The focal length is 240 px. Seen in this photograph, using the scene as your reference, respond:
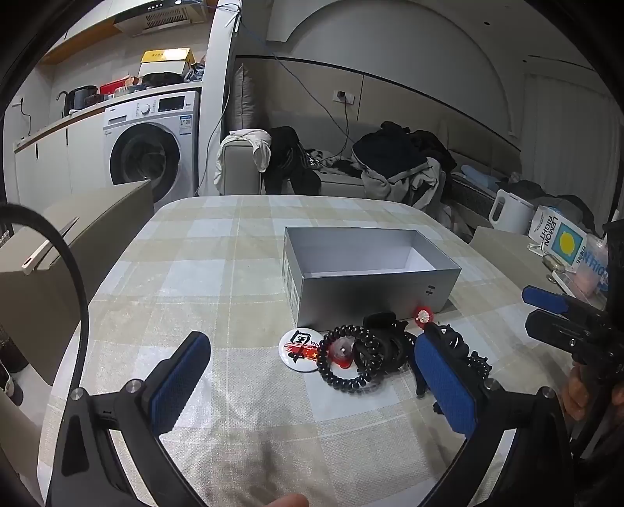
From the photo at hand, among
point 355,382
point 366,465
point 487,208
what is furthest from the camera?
point 487,208

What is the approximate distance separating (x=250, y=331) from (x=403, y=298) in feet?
0.499

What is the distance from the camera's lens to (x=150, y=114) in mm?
872

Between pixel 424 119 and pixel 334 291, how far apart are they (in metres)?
2.329

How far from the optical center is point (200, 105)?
983mm

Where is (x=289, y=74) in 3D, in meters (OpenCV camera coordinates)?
(-0.166, -1.450, 1.387)

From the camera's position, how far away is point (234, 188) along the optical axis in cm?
108.2

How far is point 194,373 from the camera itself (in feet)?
0.290

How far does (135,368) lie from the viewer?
15.1cm

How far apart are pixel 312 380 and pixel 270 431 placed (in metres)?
0.056

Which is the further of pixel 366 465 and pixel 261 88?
pixel 261 88

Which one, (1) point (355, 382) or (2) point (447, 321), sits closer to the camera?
(1) point (355, 382)

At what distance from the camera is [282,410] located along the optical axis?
5.96 inches

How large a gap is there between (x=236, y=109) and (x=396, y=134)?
974mm

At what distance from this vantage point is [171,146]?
974 millimetres

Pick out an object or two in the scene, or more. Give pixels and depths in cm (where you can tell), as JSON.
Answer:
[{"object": "open grey box", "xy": [374, 289], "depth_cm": 21.0}, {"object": "bead bracelet", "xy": [345, 361]}, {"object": "round badge", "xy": [300, 349], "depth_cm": 19.5}, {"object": "table", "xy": [203, 273], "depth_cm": 27.9}]

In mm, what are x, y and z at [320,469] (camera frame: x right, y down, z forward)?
(6, 132, 114)

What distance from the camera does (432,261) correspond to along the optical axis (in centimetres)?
27.9
